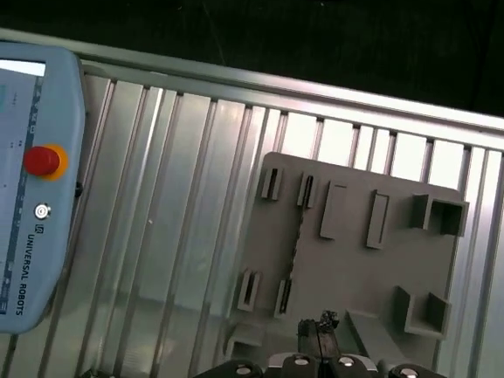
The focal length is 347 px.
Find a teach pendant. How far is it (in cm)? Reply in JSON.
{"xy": [35, 186], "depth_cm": 34.5}
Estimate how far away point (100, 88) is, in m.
0.386
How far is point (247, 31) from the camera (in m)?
1.221
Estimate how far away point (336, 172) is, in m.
0.360
